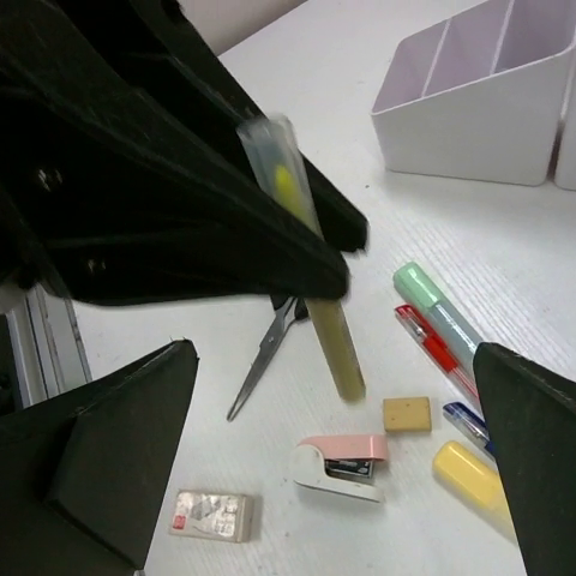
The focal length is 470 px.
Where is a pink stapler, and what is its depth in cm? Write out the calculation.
Position in the image: (327, 462)
Edges: (292, 460), (372, 467)
Size in the image = sqrt((372 - 292)^2 + (467 - 460)^2) = 80 px
True size: about 5.4 cm
Depth = focal length * true size / size in the image = 470 * 5.4 / 80 = 31.7 cm
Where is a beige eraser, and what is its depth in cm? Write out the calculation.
Position in the image: (406, 414)
Edges: (384, 415), (430, 413)
Size in the image = sqrt((430 - 384)^2 + (415 - 413)^2) = 46 px
True size: about 3.1 cm
Depth = focal length * true size / size in the image = 470 * 3.1 / 46 = 31.7 cm
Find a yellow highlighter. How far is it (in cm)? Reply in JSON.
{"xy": [268, 138], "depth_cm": 12.0}
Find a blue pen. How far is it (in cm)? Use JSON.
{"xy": [468, 423], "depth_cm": 32.0}
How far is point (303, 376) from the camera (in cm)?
37.3
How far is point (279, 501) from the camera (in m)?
0.335
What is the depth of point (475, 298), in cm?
36.6
